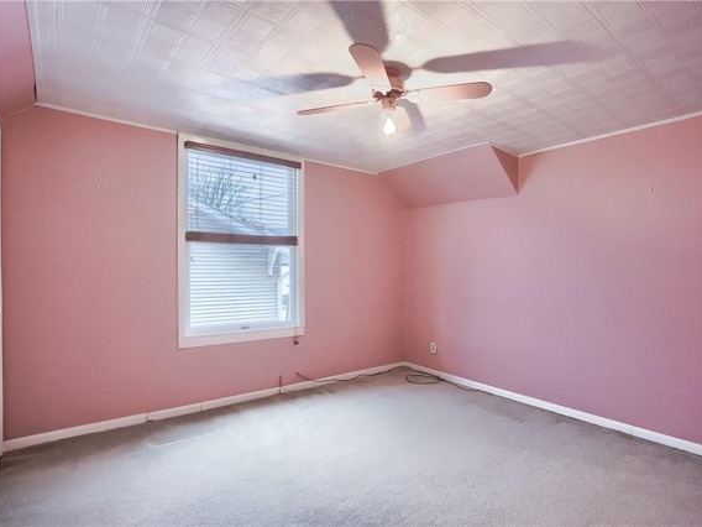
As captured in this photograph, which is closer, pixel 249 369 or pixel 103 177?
pixel 103 177

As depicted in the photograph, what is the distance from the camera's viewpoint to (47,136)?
9.62 feet

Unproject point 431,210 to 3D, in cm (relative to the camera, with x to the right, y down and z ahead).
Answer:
(97, -62, 468)

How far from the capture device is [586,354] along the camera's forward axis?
130 inches

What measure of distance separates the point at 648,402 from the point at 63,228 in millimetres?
4557

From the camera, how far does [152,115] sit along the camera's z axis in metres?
3.09

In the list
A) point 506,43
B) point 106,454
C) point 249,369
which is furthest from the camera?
point 249,369

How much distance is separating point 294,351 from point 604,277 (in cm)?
294

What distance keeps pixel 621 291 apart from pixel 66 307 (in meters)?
4.25

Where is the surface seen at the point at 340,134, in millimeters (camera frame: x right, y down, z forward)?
(-85, -1098, 3380)

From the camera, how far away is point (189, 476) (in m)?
2.45

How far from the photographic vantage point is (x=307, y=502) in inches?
85.7

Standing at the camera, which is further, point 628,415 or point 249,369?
point 249,369

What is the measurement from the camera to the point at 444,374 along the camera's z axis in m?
4.49

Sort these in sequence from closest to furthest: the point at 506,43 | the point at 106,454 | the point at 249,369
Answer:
the point at 506,43
the point at 106,454
the point at 249,369

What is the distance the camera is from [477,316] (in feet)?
13.7

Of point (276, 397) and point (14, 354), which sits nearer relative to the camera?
point (14, 354)

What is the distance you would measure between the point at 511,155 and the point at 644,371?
2144 mm

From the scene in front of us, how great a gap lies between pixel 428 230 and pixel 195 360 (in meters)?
2.86

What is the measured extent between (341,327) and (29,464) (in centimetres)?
275

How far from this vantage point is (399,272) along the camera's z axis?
16.5 ft

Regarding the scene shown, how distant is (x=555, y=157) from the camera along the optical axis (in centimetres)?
353

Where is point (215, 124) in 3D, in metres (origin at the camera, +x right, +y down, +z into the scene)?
(-1.08, -1.12, 3.24)
